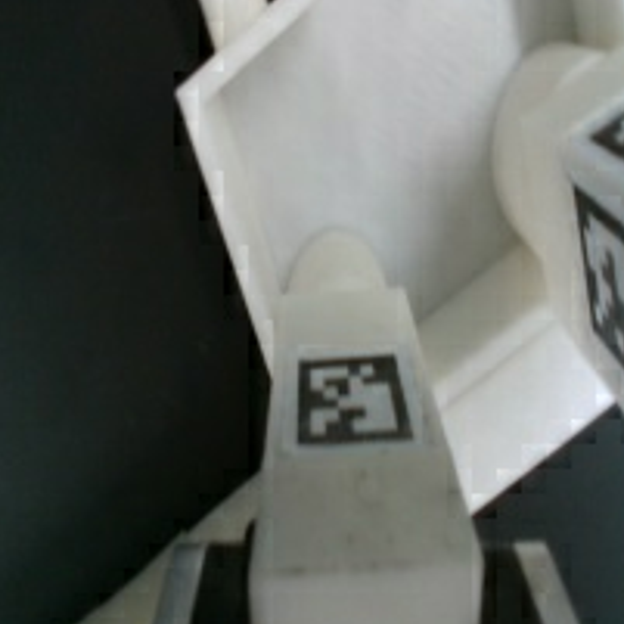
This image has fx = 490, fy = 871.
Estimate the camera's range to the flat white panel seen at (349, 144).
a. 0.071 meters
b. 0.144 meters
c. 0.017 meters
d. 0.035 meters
b
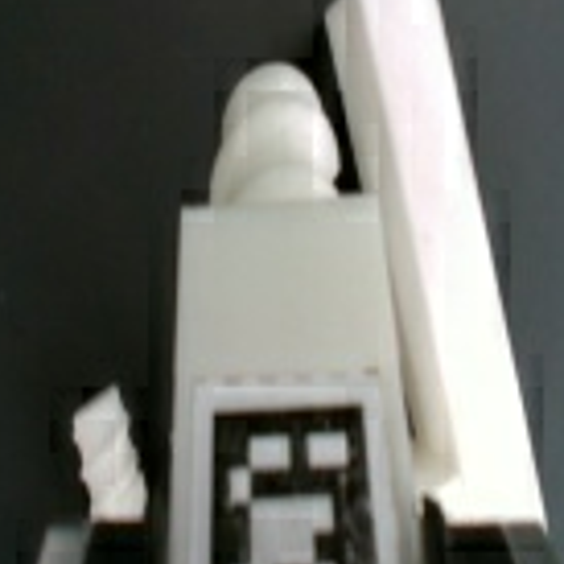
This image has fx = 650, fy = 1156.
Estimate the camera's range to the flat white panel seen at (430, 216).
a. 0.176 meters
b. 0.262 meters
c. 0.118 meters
a
